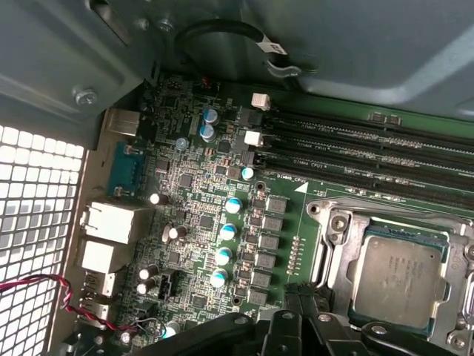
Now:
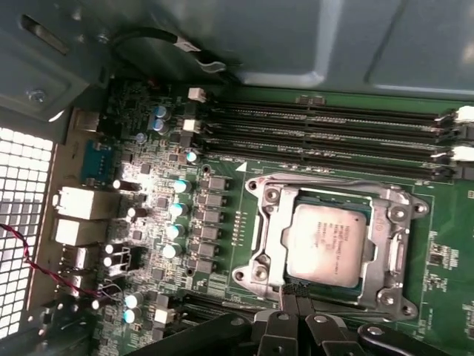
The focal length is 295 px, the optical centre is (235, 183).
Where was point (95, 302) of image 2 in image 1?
[127, 335]
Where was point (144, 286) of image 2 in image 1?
[181, 315]
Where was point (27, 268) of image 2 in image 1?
[50, 303]
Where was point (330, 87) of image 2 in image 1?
[410, 107]
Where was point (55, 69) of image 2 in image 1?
[112, 63]
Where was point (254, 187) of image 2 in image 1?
[314, 210]
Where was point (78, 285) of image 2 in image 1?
[104, 317]
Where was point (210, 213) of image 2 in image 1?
[267, 239]
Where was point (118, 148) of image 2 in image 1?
[152, 153]
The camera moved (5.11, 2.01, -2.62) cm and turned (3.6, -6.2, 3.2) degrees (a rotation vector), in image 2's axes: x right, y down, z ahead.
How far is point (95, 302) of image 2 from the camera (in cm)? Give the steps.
In image 1: (127, 335)
Lens distortion: small
With the camera's turn undone = (127, 335) rotated by (-3.6, 6.2, -3.2) degrees = (168, 359)
Shift in x = 168 - 95 = 73 px
Pixels from centre = 168 - 235 = -67 px
Depth = (focal length * move right - pixels from centre * move ahead) / shift = (295 * 5.11 - (-67) * (-2.62)) / 73 = (1507.45 - 175.54) / 73 = 1331.91 / 73 = 18.2 cm
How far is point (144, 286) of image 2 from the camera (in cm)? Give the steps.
In image 1: (181, 315)
Lens distortion: small
With the camera's turn undone = (181, 315) rotated by (-3.6, 6.2, -3.2) degrees = (220, 338)
Shift in x = 220 - 144 = 76 px
Pixels from centre = 220 - 235 = -15 px
Depth = (focal length * move right - pixels from centre * move ahead) / shift = (295 * 5.11 - (-15) * (-2.62)) / 76 = (1507.45 - 39.3) / 76 = 1468.15 / 76 = 19.3 cm
